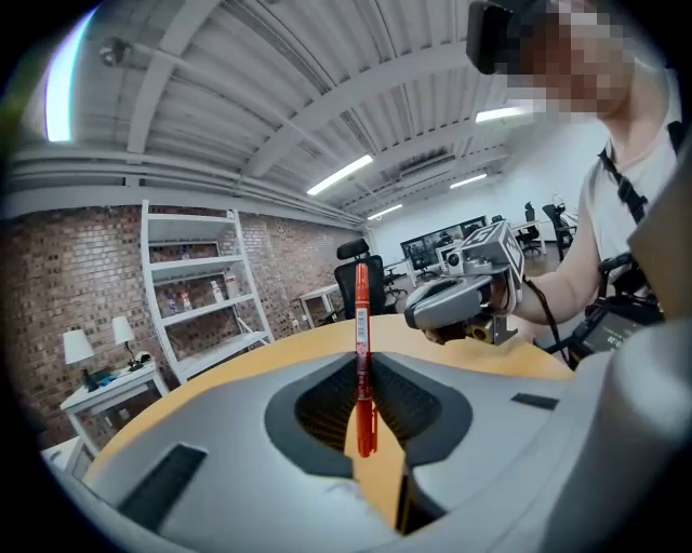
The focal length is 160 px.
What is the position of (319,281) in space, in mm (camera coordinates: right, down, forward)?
(-912, 256, 3595)

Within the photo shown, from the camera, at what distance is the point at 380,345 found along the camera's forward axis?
1.317ft

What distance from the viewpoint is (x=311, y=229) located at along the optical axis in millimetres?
3847

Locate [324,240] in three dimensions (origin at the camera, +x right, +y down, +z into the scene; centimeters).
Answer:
(-93.9, -79.9, 425.7)

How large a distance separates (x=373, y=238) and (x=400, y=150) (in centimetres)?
300.9

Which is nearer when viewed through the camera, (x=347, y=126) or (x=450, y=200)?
(x=347, y=126)

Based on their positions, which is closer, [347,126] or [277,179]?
[347,126]

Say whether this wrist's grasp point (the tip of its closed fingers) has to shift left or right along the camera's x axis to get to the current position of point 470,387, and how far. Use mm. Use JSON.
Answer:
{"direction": "right", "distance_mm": 36}

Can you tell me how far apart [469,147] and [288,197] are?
4.390 meters

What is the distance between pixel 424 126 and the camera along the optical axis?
7.256ft

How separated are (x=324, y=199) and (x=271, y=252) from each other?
2.061 meters

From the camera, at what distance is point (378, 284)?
58.27 inches

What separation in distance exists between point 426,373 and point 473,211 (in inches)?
234.47

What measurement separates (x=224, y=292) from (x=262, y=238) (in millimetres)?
1141

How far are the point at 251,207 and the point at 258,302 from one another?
181.2 centimetres

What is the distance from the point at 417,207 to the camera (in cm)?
490.2

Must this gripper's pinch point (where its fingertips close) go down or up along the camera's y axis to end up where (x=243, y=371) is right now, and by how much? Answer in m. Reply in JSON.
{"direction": "down", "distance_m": 0.284}

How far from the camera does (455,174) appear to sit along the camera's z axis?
13.310 feet

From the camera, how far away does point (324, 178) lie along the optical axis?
7.683 ft

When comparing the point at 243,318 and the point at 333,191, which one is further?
the point at 333,191

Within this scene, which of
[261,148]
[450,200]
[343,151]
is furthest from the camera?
[450,200]

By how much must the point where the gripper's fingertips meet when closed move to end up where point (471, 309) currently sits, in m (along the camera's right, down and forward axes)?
(0.112, -0.011, 0.043)

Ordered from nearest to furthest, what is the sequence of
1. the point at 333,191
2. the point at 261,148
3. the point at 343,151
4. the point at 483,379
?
the point at 483,379
the point at 261,148
the point at 343,151
the point at 333,191

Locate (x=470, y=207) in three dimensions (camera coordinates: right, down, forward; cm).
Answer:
(353.7, -199.1, 443.6)

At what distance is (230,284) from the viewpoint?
4.621ft

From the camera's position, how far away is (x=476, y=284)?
6.18 inches

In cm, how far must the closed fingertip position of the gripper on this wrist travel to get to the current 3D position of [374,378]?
2.4
